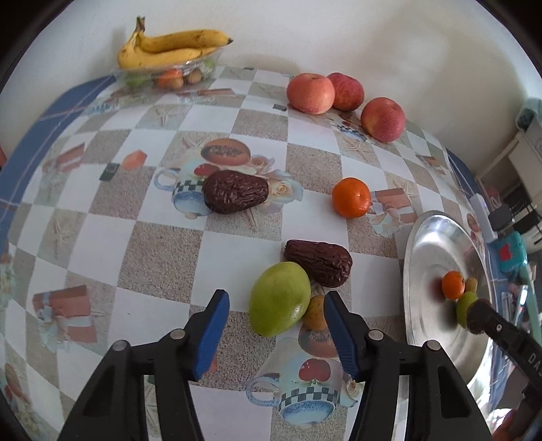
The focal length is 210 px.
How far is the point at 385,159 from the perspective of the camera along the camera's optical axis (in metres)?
0.257

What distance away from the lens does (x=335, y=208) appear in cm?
19.5

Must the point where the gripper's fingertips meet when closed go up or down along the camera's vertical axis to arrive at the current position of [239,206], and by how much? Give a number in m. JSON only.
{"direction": "up", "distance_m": 0.060}

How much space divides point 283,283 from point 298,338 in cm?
5.3

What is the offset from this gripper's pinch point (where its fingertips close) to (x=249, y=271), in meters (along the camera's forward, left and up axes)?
(0.030, 0.019, 0.009)

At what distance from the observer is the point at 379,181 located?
0.756ft

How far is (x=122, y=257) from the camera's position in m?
0.139

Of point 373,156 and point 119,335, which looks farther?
point 373,156

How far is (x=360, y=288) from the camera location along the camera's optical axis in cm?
17.4

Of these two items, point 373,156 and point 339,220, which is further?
point 373,156

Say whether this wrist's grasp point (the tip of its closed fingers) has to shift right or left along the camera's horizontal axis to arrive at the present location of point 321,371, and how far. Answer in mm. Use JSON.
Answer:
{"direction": "right", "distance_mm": 37}

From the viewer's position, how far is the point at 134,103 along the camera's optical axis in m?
0.220

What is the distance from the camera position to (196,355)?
0.065 m

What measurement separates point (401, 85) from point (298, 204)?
1.376ft

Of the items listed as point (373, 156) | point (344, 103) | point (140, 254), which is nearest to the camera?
point (140, 254)

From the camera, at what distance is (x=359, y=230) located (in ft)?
0.657

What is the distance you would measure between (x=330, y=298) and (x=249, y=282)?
7.2 centimetres

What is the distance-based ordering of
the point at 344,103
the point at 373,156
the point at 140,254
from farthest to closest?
the point at 344,103, the point at 373,156, the point at 140,254

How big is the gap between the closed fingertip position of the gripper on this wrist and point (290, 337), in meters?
0.044

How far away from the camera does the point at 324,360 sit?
0.464ft

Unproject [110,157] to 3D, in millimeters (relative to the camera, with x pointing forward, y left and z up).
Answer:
(172, 190, 94)

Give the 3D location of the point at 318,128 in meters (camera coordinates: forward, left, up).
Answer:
(0.252, -0.061, 0.149)

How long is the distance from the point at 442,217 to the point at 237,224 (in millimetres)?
249

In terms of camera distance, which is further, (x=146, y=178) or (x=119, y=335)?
(x=146, y=178)

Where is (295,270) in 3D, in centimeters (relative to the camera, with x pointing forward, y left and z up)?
(13.4, -1.4, -2.1)

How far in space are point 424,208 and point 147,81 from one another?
49.7cm

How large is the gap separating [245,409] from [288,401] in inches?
1.29
